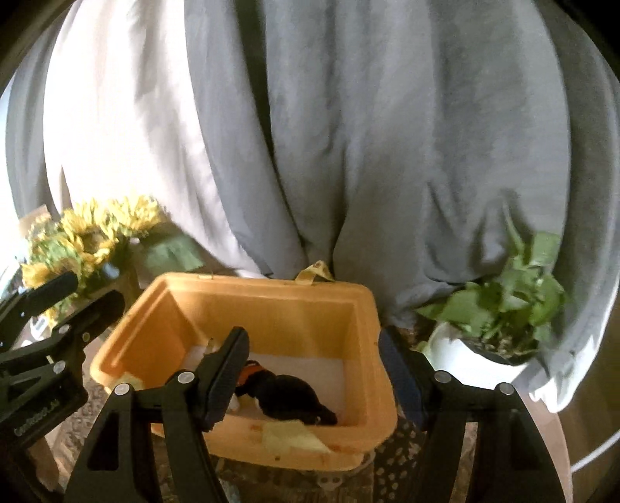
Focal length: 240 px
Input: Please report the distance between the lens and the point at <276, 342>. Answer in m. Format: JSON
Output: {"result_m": 0.331}
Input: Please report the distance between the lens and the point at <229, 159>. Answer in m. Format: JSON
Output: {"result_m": 0.269}
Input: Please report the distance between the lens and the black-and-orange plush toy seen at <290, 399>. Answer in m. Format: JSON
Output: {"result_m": 0.209}
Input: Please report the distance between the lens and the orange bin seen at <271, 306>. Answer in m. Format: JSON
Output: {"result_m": 0.299}
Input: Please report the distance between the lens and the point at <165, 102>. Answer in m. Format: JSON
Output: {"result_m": 0.262}
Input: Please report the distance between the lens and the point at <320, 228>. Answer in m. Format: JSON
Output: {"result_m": 0.332}
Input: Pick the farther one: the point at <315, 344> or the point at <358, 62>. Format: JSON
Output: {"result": "point at <315, 344>"}
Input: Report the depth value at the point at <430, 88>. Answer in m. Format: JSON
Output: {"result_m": 0.219}
